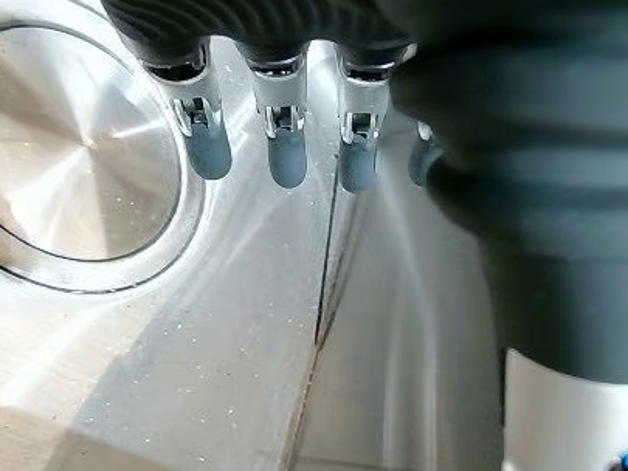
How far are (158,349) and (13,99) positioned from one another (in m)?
0.136

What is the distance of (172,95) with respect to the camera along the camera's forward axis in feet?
0.460

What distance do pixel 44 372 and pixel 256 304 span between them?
0.148 m

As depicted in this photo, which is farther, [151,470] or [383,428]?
[383,428]

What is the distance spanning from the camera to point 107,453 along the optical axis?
0.221 metres

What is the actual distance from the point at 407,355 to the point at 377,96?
0.708 ft

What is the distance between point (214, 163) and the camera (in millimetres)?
167

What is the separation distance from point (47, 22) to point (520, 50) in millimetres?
255

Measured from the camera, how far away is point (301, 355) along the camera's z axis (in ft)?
1.182

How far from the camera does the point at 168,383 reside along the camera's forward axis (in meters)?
0.258

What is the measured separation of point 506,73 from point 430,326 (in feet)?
0.961

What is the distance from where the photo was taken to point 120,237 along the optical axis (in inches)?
9.97

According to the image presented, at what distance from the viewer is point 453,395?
28.9 cm

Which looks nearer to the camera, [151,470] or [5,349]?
[5,349]

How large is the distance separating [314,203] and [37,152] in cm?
23.0

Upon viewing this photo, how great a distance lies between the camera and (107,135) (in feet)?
0.851

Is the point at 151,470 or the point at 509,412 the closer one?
the point at 509,412

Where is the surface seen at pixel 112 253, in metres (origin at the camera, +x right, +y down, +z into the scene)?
(-0.103, 0.010, 0.247)

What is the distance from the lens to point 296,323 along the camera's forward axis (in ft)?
1.200

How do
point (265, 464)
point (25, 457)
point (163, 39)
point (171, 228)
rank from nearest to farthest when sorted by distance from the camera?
point (163, 39) < point (25, 457) < point (171, 228) < point (265, 464)

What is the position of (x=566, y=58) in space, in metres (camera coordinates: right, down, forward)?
(0.025, -0.017, 0.049)

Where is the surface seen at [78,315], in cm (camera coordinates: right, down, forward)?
(-11.0, 3.8, 22.5)

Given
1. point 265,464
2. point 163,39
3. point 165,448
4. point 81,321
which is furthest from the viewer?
point 265,464
